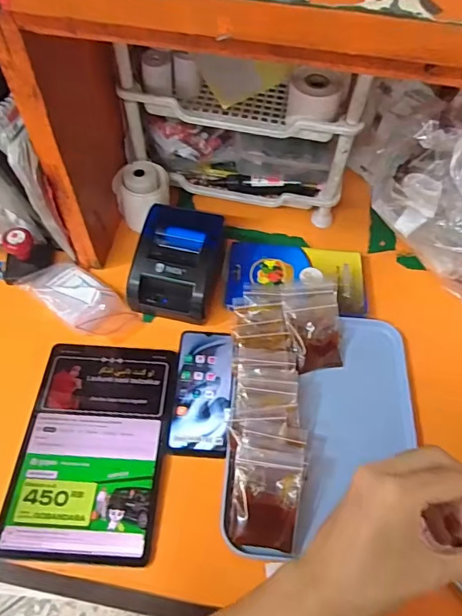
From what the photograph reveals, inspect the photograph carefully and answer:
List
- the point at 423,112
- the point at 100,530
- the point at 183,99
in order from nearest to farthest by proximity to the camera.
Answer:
the point at 100,530, the point at 423,112, the point at 183,99

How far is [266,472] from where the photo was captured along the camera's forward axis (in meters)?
0.487

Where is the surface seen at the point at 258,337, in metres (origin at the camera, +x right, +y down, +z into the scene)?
(0.036, 0.039, 0.604)

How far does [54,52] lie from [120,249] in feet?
1.028

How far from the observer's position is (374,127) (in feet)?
2.435

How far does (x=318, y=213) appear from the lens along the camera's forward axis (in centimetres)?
73.7

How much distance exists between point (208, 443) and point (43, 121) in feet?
1.286

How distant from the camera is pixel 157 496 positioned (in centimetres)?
50.4

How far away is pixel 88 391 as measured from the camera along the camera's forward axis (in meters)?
0.571

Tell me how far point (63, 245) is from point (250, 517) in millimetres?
423

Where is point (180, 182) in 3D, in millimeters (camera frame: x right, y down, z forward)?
(-80, -198, 723)

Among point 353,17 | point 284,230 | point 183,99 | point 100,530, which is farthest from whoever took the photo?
point 284,230

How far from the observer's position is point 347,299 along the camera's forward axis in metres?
0.632

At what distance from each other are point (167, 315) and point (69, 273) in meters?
0.149

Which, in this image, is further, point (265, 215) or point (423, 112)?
point (265, 215)

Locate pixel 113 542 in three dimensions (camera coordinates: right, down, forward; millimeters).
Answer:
(-122, 243, 474)

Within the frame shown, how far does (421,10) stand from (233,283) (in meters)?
0.405

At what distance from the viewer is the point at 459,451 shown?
24.10 inches

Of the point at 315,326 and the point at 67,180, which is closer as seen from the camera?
the point at 67,180

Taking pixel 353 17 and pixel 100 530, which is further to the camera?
pixel 100 530

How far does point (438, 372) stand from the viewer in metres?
0.640

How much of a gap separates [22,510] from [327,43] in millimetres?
520

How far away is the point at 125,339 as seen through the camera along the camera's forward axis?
632mm
